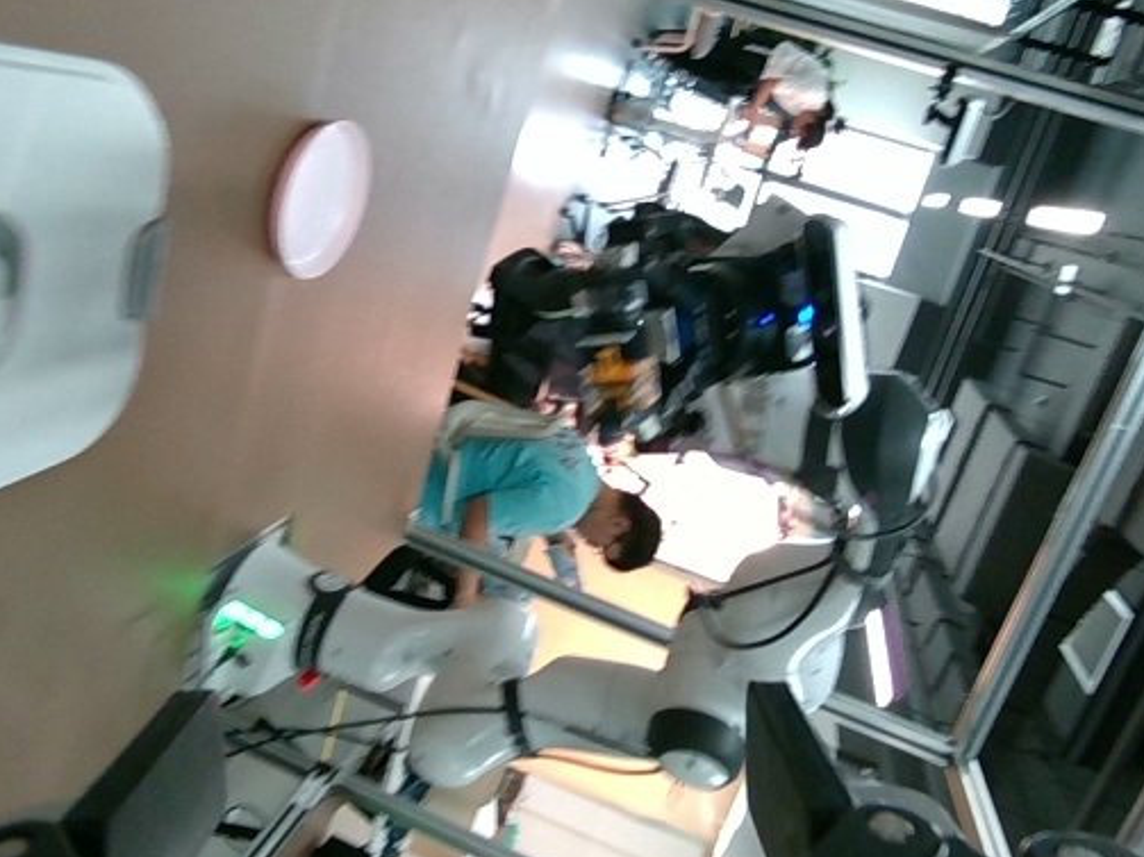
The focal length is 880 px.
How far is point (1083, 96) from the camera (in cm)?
135.2
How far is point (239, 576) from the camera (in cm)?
111.3
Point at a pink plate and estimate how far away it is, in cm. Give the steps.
Location: (319, 198)
Edges: (300, 275), (338, 121)
Span in the image = √((338 - 300)² + (275 - 121)²) = 159 px
Real span ≈ 18.1 cm
Depth = focal length · real span / span in the image = 880 · 18.1 / 159 = 100.2 cm
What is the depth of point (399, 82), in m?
1.127
